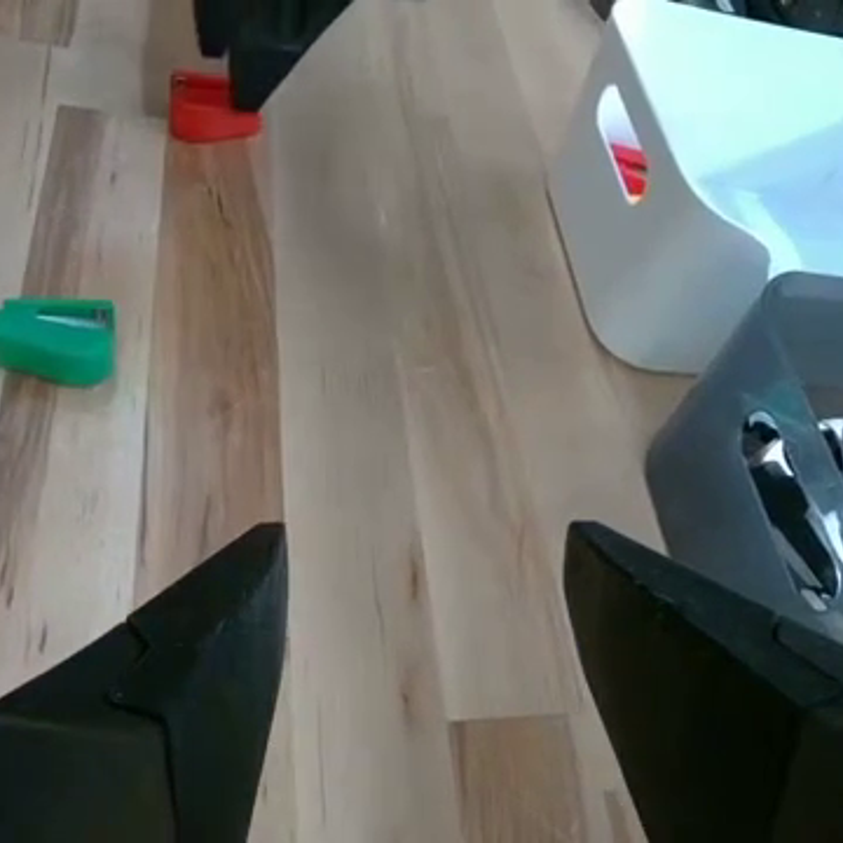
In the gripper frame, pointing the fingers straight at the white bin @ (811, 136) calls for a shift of 20.6 cm to the right and 5.8 cm up.
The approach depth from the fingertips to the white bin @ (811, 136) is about 29.6 cm.
